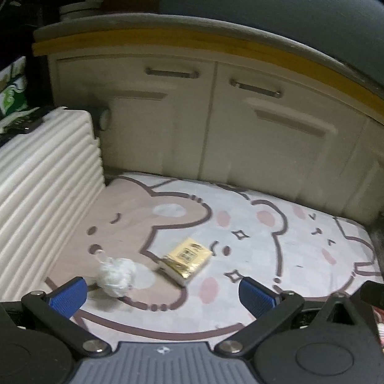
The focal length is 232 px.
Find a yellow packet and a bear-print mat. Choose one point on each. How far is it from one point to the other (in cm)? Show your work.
Yellow packet: at (186, 256), depth ≈ 36.7 cm
Bear-print mat: at (272, 247), depth ≈ 42.3 cm
Gap in the image plane ≈ 17.8 cm
Depth gap = 42.3 − 36.7 = 5.6 cm
Total distance = √(gap in the image plane² + depth gap²) = √(17.8² + 5.6²) = 18.7 cm
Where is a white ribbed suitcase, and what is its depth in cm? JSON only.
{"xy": [9, 200], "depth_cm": 25.1}
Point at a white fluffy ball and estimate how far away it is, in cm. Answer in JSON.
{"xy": [115, 276], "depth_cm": 30.2}
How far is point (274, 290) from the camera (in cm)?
35.4
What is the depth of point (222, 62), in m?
0.343
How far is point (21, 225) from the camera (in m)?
0.285
